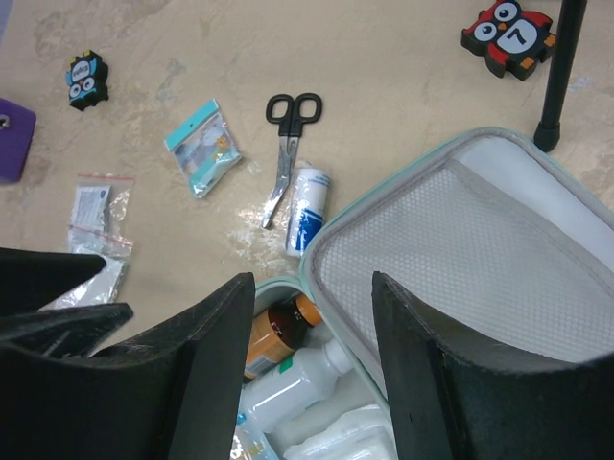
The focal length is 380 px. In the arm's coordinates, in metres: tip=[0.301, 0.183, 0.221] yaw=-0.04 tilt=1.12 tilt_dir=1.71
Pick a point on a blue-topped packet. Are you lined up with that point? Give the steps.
Blue-topped packet: pixel (203, 148)
Spot straight below the gripper: (390, 302)
Error right in the image ≈ -0.187 m
Error up in the image ≈ 0.163 m
Image right, in the arm's axes = (cos(yaw), sin(yaw)) = (cos(-0.04), sin(-0.04)) = (0.999, -0.040)
Image up, in the arm's axes = (-sin(yaw), cos(yaw)) = (0.040, 0.999)
Move = error right · image right + error up · image up = -0.187 · (0.999, -0.040) + 0.163 · (0.040, 0.999) = (-0.180, 0.170) m
Target = tip + move = (0.301, 0.183) + (-0.180, 0.170) = (0.121, 0.353) m
Length of the move = √((-0.180)² + 0.170²) = 0.248 m
Lined up (within 0.02 m)? 0.248 ≥ 0.02, so no
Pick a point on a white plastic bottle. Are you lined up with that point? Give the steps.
White plastic bottle: pixel (303, 379)
Spot straight below the gripper: (390, 302)
Error right in the image ≈ -0.065 m
Error up in the image ≈ -0.063 m
Image right, in the arm's axes = (cos(yaw), sin(yaw)) = (cos(-0.04), sin(-0.04)) = (0.999, -0.040)
Image up, in the arm's axes = (-sin(yaw), cos(yaw)) = (0.040, 0.999)
Move = error right · image right + error up · image up = -0.065 · (0.999, -0.040) + (-0.063) · (0.040, 0.999) = (-0.067, -0.060) m
Target = tip + move = (0.301, 0.183) + (-0.067, -0.060) = (0.234, 0.123) m
Length of the move = √((-0.067)² + (-0.060)²) = 0.090 m
Lined up (within 0.02 m)? 0.090 ≥ 0.02, so no
